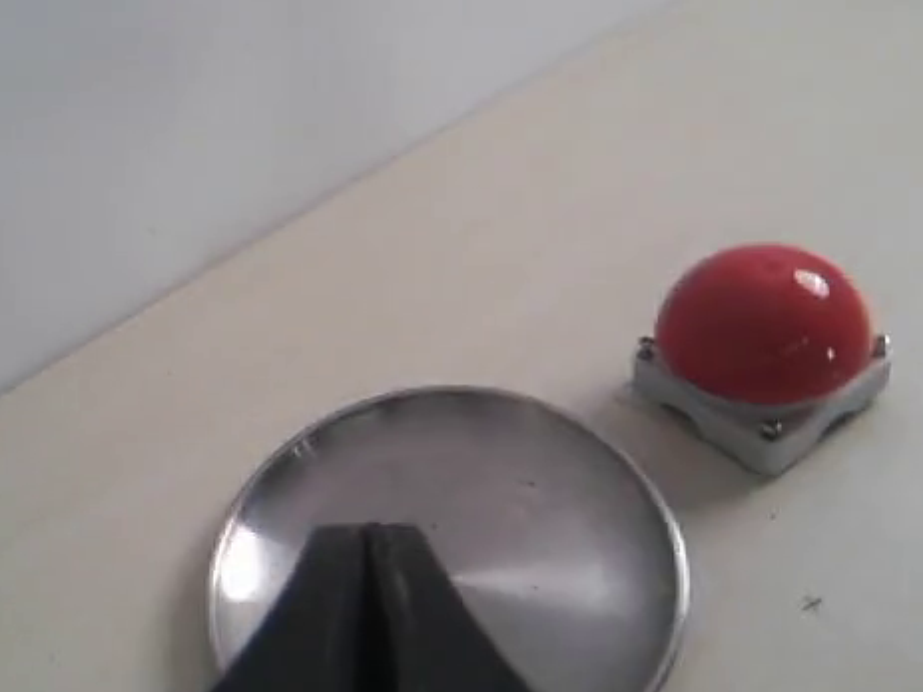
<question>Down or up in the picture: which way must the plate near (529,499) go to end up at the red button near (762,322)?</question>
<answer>up</answer>
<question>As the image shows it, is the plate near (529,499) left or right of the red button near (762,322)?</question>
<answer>left</answer>
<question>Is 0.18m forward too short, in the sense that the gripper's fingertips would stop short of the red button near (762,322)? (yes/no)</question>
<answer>yes</answer>
